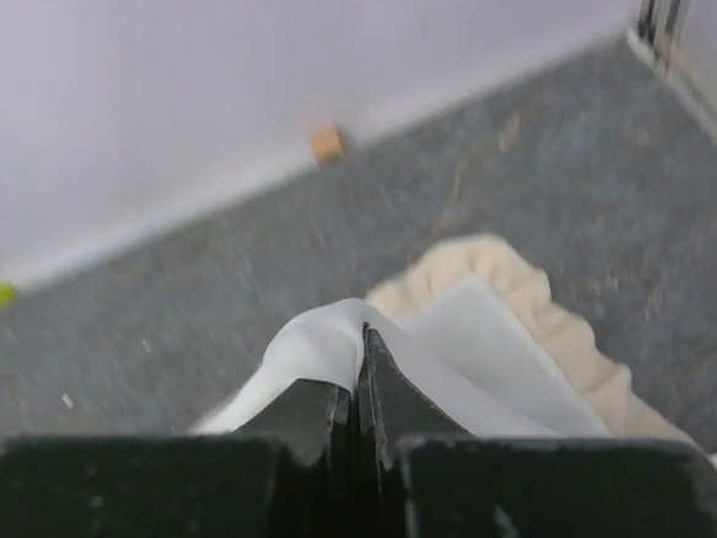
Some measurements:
Could you check if the surface at x=190, y=252 is closer to the camera than 1.1 m?
Answer:
Yes
How much farther from the camera is the surface at x=167, y=262 than the surface at x=375, y=431? Report lengths in meters.
Answer:
0.485
Need the closer of the surface at x=613, y=205 and the surface at x=107, y=193 to the camera.
Answer:
surface at x=613, y=205
camera to the surface at x=425, y=223 distance pls
Report lengths in meters.
Answer:
0.486
depth of the surface at x=199, y=247
Report lengths in meters.
Answer:
0.558
